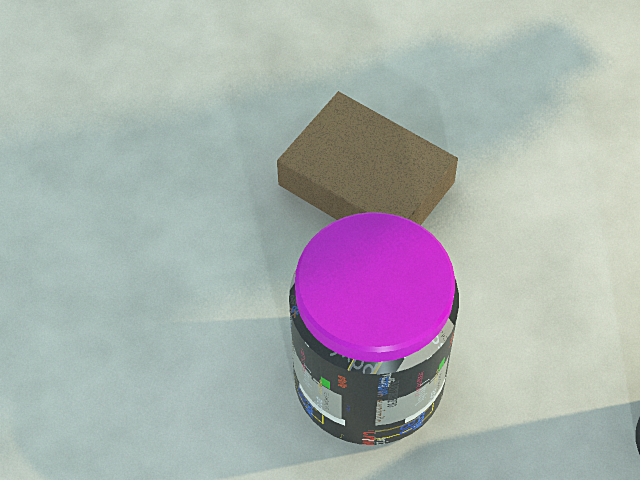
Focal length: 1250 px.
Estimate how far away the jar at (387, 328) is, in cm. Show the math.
Actual size ≈ 8.4 cm
Edge pixels: (291, 328), (454, 328)
Size in the image = 454 - 291 = 163 px
Distance from the camera = focal length × actual size / size in the image = 1250 × 8.4 / 163 = 64.4 cm
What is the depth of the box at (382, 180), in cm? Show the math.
Actual size ≈ 9.7 cm
Edge pixels: (300, 134), (432, 208)
Size in the image = √((432 - 300)² + (208 - 134)²) = 151 px
Distance from the camera = focal length × actual size / size in the image = 1250 × 9.7 / 151 = 80.3 cm
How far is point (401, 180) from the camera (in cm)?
78.0
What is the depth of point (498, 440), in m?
0.72
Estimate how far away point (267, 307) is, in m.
0.77
